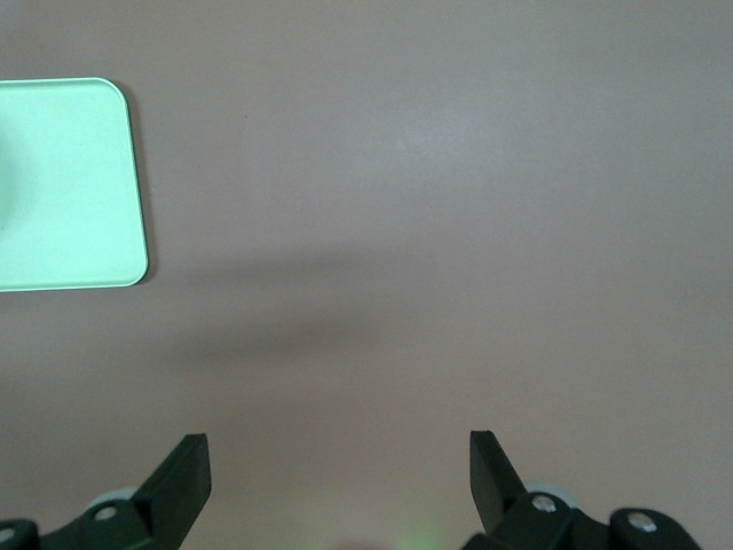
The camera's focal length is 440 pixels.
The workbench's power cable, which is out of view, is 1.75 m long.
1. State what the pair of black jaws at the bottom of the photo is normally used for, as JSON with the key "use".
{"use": "gripping and picking up objects"}
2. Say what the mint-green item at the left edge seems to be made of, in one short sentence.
It seems to be made of plastic.
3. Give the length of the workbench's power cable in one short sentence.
The power cable is 1.75 m long.
4. Quick check: how far is the spot at pixel (154, 40) from the spot at pixel (265, 136)? Reply in plain English.
As the crow flies, the spot at pixel (154, 40) to the spot at pixel (265, 136) is 178 millimetres.
5. Any idea how far the spot at pixel (399, 393) is from the spot at pixel (714, 180)? Reply in plain English.
The spot at pixel (714, 180) lies at a distance from the spot at pixel (399, 393) of about 506 millimetres.
6. how far between the tray at (64, 183) and the spot at pixel (503, 230)
Reply in plain English.
Measured in 3D, the distance from the tray at (64, 183) to the spot at pixel (503, 230) is 581 millimetres.
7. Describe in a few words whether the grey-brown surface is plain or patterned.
plain, with no bold pattern
